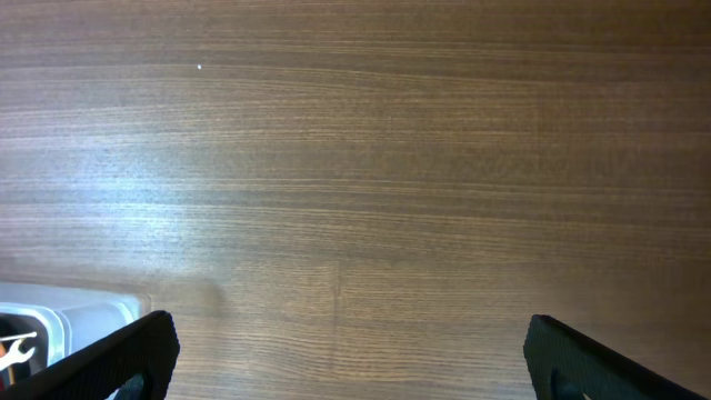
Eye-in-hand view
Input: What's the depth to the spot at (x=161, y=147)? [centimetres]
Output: Approx. 33.3 cm
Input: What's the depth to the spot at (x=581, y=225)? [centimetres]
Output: Approx. 29.5 cm
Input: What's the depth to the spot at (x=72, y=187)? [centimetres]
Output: Approx. 33.9 cm
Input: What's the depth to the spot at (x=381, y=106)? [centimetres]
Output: Approx. 31.6 cm
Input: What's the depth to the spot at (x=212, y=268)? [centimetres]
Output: Approx. 32.2 cm
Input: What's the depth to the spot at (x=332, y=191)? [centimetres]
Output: Approx. 31.6 cm
